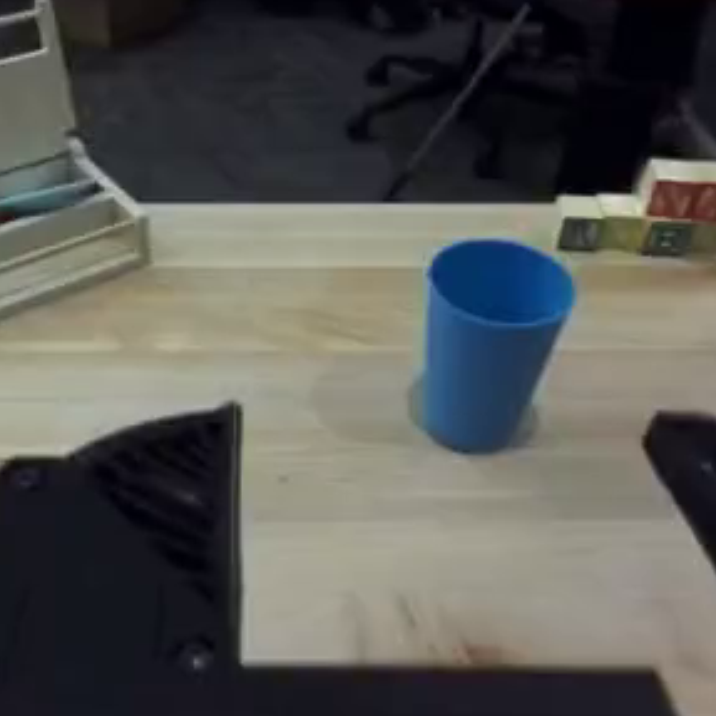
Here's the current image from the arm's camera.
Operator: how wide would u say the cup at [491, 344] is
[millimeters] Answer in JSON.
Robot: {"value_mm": 65}
